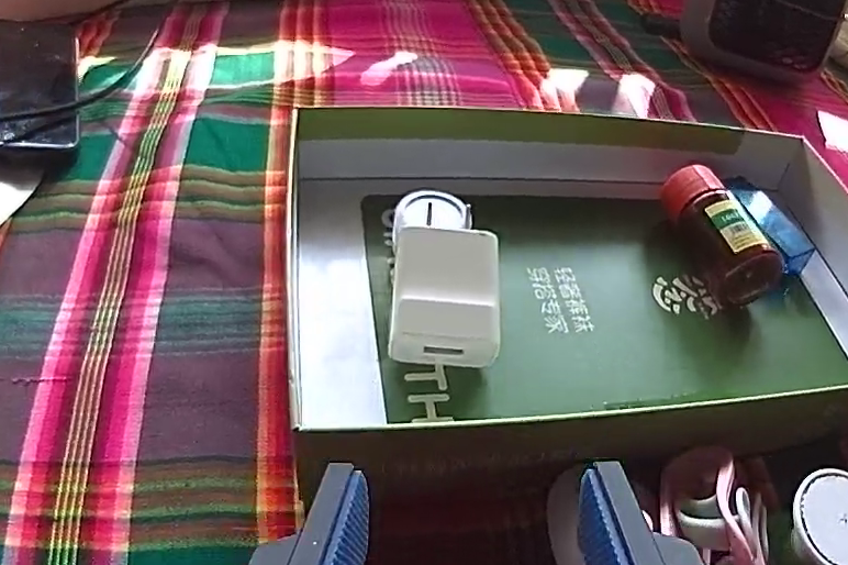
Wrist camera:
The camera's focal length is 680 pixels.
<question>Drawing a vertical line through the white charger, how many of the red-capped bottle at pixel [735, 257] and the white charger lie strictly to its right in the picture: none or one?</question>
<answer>one</answer>
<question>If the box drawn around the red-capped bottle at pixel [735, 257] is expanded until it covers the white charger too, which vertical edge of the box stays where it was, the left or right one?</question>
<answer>right</answer>
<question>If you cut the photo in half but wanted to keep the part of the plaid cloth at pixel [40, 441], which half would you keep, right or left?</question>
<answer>left</answer>
